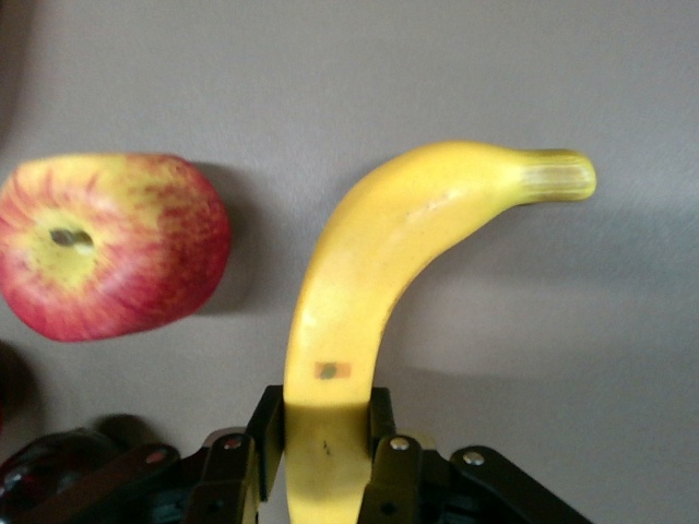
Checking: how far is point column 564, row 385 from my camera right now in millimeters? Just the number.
172
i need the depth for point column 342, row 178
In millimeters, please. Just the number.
177
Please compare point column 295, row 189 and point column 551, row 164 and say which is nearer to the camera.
point column 551, row 164
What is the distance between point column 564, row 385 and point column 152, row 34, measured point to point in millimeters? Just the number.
230
